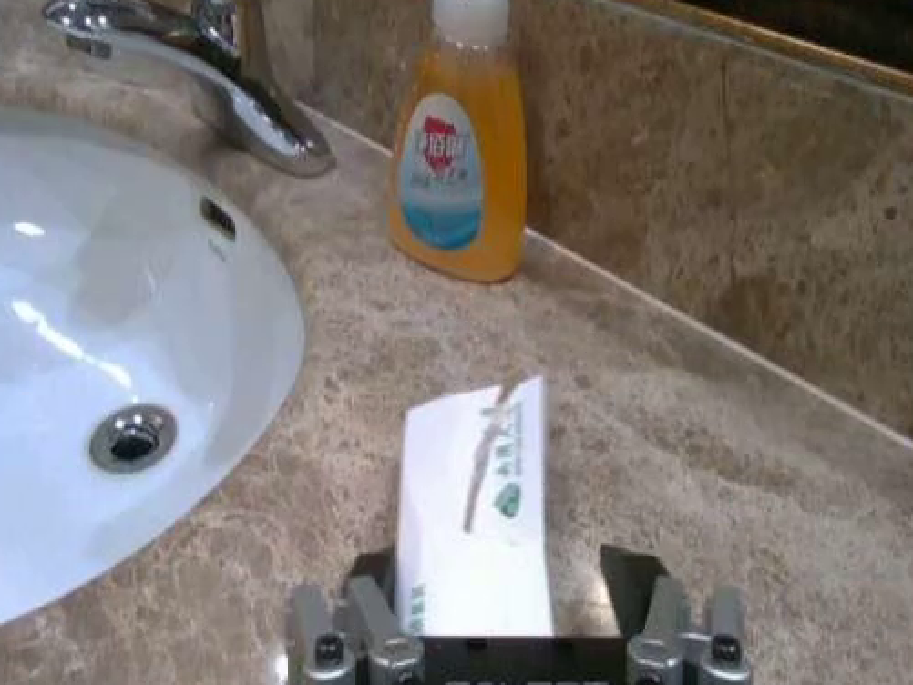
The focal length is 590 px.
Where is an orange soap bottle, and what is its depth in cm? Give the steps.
Pixel: (460, 155)
Edge pixels: (405, 105), (520, 105)
Size in pixels = 520 - 405 = 115 px
Real size ≈ 6.7 cm
Depth = focal length * real size / size in pixels = 590 * 6.7 / 115 = 34.4 cm
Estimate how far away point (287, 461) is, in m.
0.257
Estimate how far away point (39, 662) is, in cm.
18.8
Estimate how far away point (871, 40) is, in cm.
27.9
